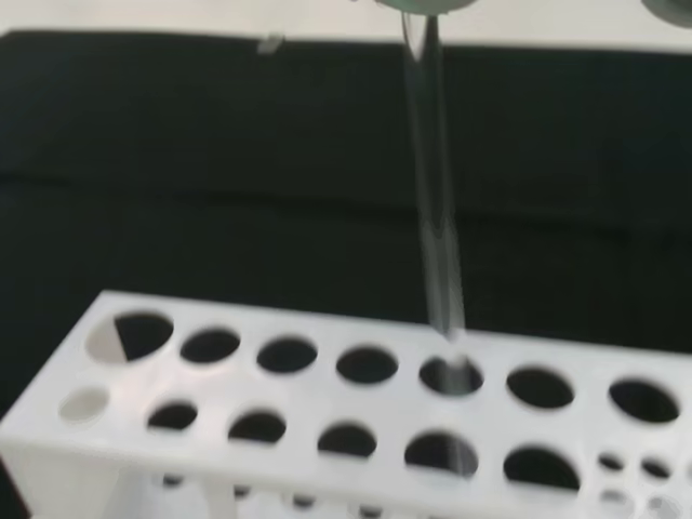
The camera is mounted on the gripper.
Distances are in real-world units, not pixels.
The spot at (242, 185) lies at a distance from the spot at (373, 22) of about 0.34 m.
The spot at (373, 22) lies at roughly 0.75 m from the camera.
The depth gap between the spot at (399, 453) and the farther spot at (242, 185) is 0.30 m.
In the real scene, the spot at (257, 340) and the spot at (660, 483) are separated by 0.13 m, point to point.
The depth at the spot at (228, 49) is 0.74 m.
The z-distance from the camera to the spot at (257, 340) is 0.24 m.
